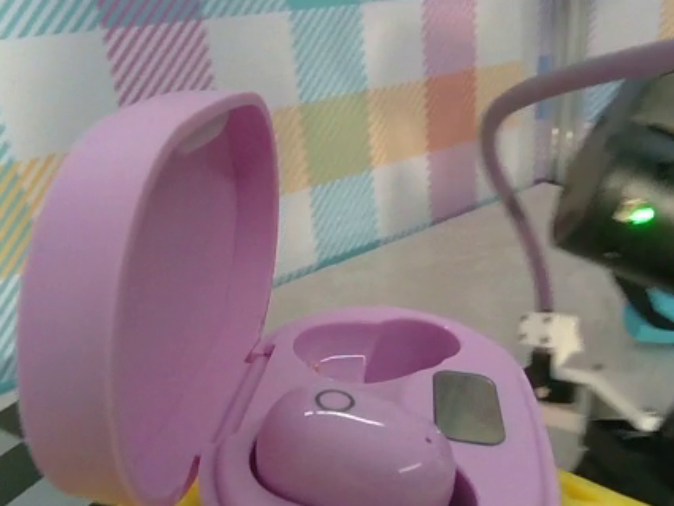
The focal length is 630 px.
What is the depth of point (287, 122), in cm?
62.4
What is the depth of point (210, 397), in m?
0.082
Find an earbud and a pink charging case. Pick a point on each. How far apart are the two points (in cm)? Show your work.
Earbud: pixel (343, 451), depth ≈ 6.0 cm
Pink charging case: pixel (153, 378), depth ≈ 7.4 cm
Offset in the image plane ≈ 2.4 cm
Depth offset = 7.4 - 6.0 = 1.4 cm
Straight-line distance = sqrt(offset in the image plane^2 + depth offset^2) = sqrt(2.4^2 + 1.4^2) = 2.8 cm
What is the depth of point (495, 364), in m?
0.088
